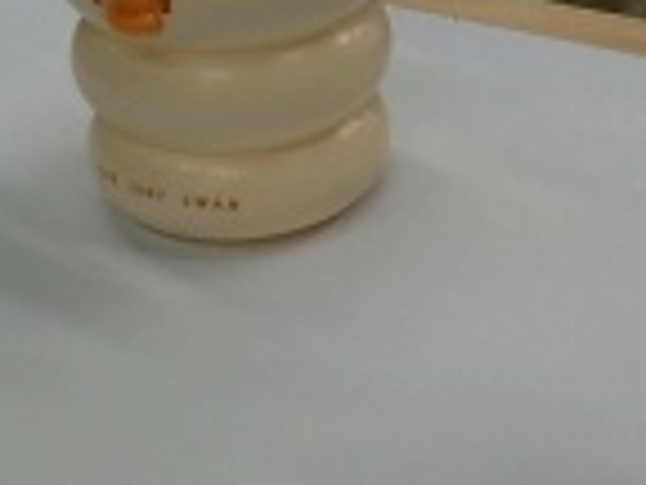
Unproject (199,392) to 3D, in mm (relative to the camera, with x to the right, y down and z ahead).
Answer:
(-33, 40, 255)

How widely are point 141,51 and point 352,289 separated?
0.093 meters

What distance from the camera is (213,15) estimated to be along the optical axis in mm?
265

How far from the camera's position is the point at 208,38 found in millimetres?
270

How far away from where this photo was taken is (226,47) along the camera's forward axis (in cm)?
27.3

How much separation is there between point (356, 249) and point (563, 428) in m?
0.095

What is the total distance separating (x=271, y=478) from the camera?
230mm

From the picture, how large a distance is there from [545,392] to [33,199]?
19.0cm

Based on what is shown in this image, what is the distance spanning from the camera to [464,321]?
27.8 cm

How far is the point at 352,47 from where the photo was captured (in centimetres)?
29.3

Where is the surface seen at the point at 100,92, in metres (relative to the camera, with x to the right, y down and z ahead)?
(-0.067, -0.045, 0.295)

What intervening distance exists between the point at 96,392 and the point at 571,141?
7.99 inches

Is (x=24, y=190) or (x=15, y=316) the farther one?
(x=24, y=190)

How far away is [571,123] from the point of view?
1.237ft

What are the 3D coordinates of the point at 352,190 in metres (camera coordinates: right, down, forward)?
(0.009, -0.016, 0.315)

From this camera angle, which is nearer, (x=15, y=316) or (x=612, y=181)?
(x=15, y=316)

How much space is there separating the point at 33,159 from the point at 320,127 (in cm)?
12.8

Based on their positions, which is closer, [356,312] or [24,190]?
[356,312]

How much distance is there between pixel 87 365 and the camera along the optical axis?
0.871ft

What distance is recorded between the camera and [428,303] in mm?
285

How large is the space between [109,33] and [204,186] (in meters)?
0.052
